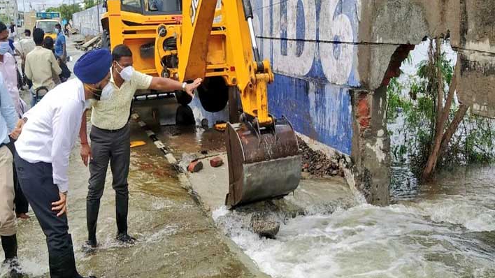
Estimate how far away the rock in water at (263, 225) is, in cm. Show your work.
Opposite edges: (250, 225), (280, 225)
Actual span ≈ 28.7 cm
Apparent span = 280 - 250 = 30 px
Focal length ≈ 480 px
Depth = focal length * actual span / apparent span = 480 * 28.7 / 30 = 459.2 cm
